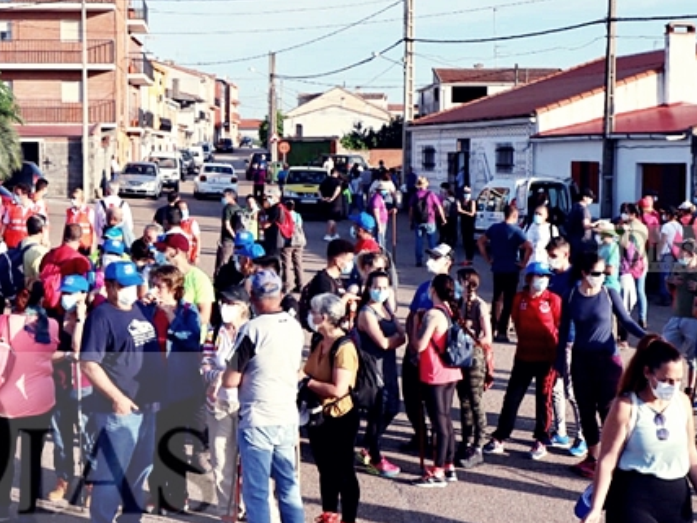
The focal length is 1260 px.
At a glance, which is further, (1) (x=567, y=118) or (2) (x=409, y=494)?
(1) (x=567, y=118)

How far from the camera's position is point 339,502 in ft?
26.6

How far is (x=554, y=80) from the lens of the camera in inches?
1788

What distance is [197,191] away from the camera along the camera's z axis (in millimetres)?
46989

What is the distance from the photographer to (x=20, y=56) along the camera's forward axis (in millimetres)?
52797

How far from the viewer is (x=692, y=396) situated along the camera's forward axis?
11732mm

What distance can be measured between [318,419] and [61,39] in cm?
4957

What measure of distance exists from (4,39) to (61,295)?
48410mm

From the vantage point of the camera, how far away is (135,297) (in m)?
7.51

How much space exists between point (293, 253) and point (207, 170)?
3523 cm

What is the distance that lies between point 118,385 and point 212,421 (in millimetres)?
1574

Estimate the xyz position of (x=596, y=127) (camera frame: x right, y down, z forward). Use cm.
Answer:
(644, -349, 3363)

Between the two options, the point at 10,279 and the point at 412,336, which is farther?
the point at 10,279

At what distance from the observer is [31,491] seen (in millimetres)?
8052

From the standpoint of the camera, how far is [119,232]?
11.5 meters

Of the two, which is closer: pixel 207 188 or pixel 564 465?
pixel 564 465

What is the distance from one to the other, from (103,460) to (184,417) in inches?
39.6

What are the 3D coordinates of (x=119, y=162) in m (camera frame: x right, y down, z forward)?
(-11.45, -4.97, 62.14)

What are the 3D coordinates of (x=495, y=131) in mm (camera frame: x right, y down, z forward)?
(4430, -3960, 38807)

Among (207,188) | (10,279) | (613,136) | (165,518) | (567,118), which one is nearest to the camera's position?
(165,518)

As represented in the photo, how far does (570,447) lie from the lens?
10088mm

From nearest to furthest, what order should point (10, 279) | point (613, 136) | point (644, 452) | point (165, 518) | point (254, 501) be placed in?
point (644, 452) → point (254, 501) → point (165, 518) → point (10, 279) → point (613, 136)

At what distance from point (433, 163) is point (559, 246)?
113 feet
